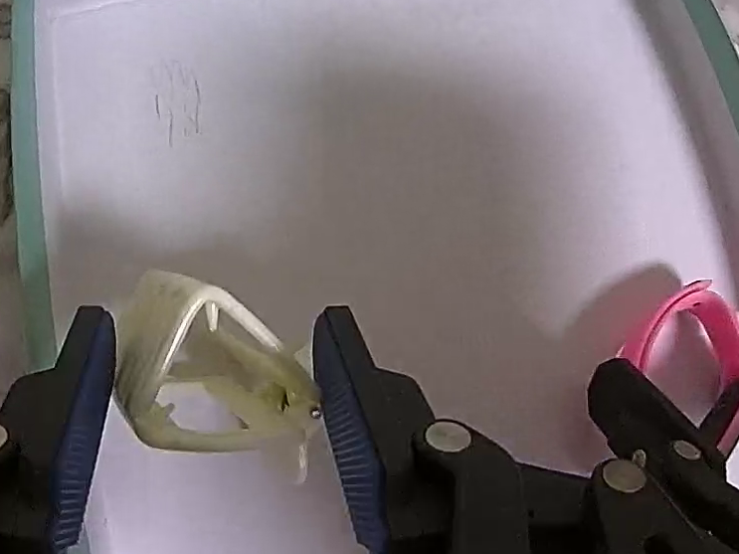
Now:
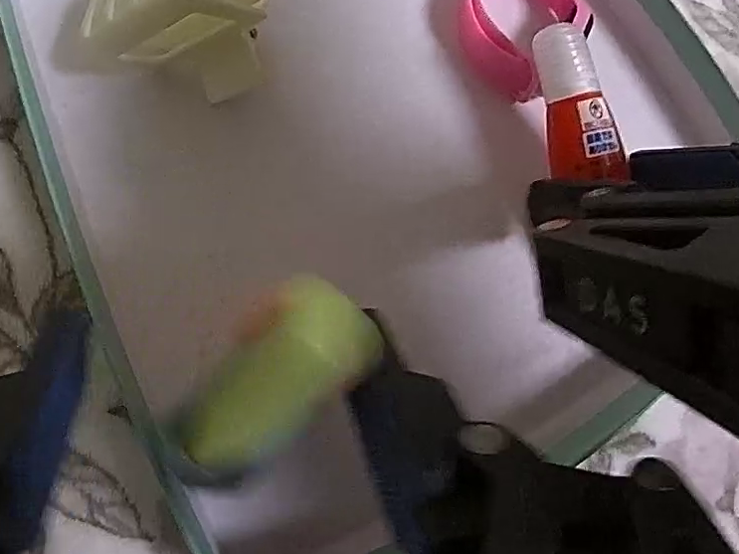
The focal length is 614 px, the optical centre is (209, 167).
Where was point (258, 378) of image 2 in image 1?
out of view
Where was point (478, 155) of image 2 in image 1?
hidden
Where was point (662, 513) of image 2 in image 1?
on the gripper
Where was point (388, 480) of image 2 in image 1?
on the gripper
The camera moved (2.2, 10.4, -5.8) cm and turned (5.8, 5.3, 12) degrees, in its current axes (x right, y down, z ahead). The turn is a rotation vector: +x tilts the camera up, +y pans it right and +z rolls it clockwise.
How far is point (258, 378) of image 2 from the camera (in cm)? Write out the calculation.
Same point in image 1: out of view, so can't triangulate
Depth by eye ≈ 10.2 cm
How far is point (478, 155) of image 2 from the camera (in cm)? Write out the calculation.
Same point in image 1: hidden, so can't triangulate
Depth by eye ≈ 18.7 cm
